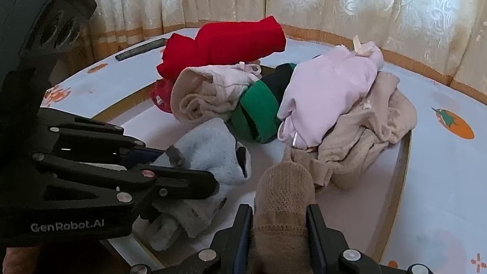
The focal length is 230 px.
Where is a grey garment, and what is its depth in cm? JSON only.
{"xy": [208, 148], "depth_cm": 13.4}
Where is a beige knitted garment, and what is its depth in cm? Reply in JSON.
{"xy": [279, 266], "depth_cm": 8.9}
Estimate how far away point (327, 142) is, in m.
0.164
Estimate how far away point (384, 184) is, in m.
0.186
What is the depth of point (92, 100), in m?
0.293
